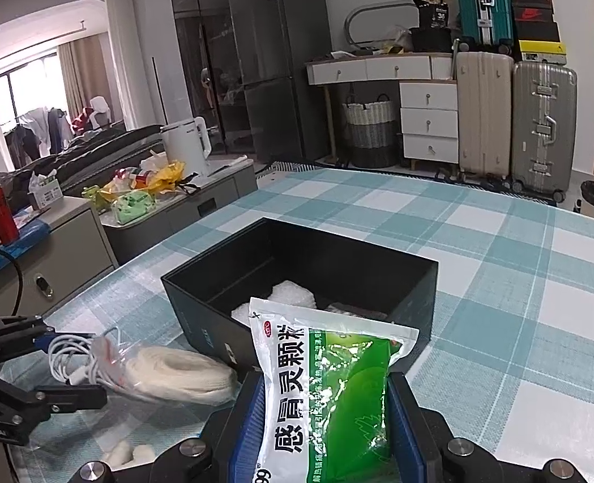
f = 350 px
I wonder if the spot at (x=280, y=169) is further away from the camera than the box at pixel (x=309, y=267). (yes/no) yes
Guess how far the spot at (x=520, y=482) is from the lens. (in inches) 2.2 in
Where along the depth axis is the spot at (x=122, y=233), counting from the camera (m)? 0.927 m
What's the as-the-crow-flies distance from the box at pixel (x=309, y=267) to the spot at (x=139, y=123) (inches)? 144.8 in
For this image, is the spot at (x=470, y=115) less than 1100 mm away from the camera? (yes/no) no
